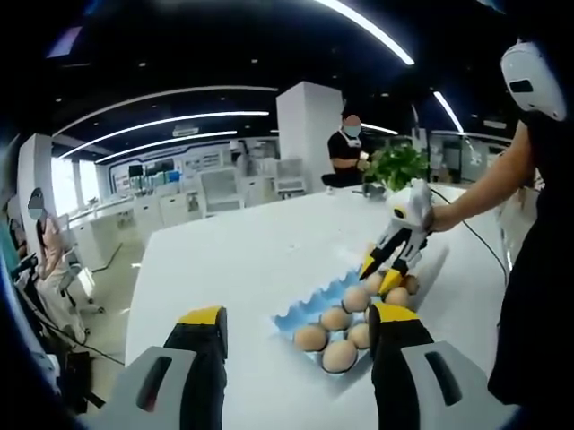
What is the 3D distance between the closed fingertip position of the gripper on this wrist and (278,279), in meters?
0.310

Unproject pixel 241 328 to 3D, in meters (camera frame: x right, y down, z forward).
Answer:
(-0.090, 0.191, 0.282)

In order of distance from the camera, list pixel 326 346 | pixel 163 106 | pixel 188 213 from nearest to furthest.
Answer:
pixel 326 346 → pixel 188 213 → pixel 163 106

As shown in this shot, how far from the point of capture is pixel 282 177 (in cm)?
309.0

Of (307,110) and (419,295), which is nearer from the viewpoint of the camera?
(419,295)

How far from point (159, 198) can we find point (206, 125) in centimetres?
412.2

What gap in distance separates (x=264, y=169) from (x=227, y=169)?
1596 millimetres

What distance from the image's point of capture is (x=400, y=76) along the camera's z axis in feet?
8.371

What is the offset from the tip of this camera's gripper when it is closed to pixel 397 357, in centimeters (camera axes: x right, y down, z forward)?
(4.4, 0.5, -7.3)

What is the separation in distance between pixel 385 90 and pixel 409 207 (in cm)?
455.2

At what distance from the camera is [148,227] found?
6.556 feet

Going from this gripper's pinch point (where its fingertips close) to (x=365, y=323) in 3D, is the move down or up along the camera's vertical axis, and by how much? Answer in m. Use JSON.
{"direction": "down", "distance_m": 0.096}

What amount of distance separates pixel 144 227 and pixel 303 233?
240.2 centimetres

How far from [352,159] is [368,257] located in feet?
5.115

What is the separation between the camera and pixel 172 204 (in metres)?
2.137

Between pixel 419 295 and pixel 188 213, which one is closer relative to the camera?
pixel 419 295

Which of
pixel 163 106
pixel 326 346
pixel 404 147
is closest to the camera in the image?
pixel 326 346

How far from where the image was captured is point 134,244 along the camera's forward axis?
2.305 m

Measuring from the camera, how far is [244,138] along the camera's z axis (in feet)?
18.051

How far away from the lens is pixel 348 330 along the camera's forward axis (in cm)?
22.7

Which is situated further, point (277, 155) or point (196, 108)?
point (277, 155)

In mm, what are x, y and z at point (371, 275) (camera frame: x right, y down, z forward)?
(140, 103, 312)

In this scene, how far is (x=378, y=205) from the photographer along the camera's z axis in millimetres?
935

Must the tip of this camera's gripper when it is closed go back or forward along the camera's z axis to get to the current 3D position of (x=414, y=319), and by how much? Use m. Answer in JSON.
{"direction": "back", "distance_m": 0.048}

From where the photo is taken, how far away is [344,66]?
260.9 cm

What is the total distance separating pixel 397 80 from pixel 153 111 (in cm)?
547.0

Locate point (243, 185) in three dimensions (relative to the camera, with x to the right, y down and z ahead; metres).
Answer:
(-0.741, -0.479, 2.724)
